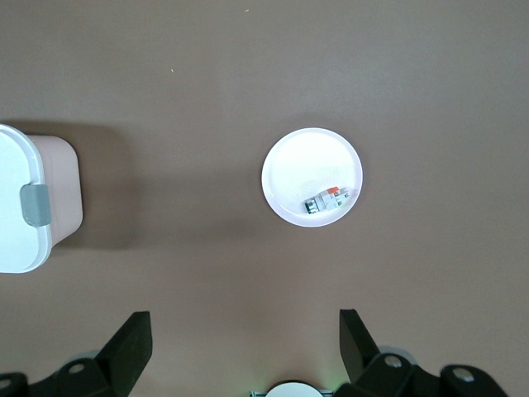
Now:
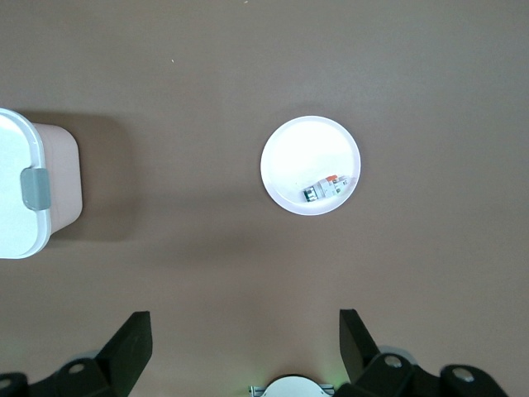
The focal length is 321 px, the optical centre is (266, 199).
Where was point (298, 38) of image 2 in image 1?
[300, 48]
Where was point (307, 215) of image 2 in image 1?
[309, 227]
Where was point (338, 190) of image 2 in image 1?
[339, 203]
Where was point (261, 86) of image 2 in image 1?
[262, 96]
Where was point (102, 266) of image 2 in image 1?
[103, 275]
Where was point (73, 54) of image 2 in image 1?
[70, 62]
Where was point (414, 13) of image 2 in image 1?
[419, 23]
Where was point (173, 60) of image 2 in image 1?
[172, 70]
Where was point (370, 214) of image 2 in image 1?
[371, 225]
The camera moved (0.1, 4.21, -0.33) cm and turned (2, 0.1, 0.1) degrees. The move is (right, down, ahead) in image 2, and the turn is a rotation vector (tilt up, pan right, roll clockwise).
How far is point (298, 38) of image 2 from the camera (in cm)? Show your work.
Match in image 1: (300, 48)
Lens distortion: small
Without the rotation = (300, 48) rotated by (-2, -0.1, -0.1) degrees = (299, 61)
Disparity in y = 61 - 38 = 23 px
Pixels from centre = 61 - 199 = -138 px
Depth = (focal length · move down - pixels from centre · move ahead) / disparity = (321 · 4.21 - (-138) · (-0.33)) / 23 = (1351.41 - 45.54) / 23 = 1305.87 / 23 = 56.8 cm
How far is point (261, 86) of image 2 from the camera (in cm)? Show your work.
Match in image 1: (262, 96)
Lens distortion: small
Without the rotation = (262, 96) rotated by (-2, -0.1, -0.1) degrees = (261, 108)
Disparity in y = 108 - 86 = 22 px
Pixels from centre = 108 - 199 = -91 px
Depth = (focal length · move down - pixels from centre · move ahead) / disparity = (321 · 4.21 - (-91) · (-0.33)) / 22 = (1351.41 - 30.03) / 22 = 1321.38 / 22 = 60.1 cm
